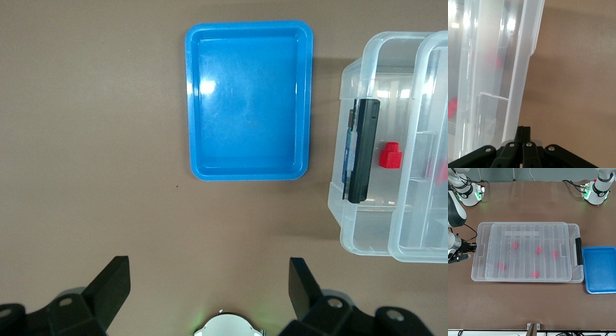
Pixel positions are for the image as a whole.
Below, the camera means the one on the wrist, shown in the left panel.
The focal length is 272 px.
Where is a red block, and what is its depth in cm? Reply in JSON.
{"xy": [389, 156], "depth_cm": 58.9}
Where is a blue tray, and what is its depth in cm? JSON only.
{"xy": [249, 31], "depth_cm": 56.0}
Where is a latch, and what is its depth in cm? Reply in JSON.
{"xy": [363, 149], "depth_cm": 45.5}
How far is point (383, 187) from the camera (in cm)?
64.2
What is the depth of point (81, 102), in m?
0.62
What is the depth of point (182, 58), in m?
0.59
